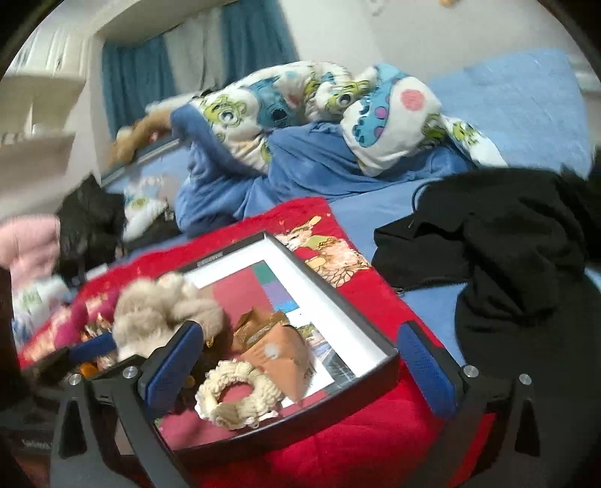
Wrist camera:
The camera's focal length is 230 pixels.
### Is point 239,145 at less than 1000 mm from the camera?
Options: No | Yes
Yes

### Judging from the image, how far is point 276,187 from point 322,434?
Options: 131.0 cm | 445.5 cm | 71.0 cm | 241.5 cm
71.0 cm

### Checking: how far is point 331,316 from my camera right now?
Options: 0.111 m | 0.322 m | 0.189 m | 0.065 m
0.189 m

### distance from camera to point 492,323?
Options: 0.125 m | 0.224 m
0.125 m

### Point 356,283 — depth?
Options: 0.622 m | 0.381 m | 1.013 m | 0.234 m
0.234 m

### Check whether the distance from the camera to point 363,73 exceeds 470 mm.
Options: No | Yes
Yes

